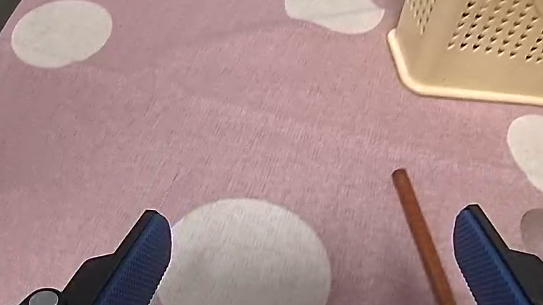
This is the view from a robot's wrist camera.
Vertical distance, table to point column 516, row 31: 2.2 inches
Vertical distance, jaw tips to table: 2.0 inches
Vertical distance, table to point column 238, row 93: 0.0 inches
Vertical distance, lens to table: 6.6 inches
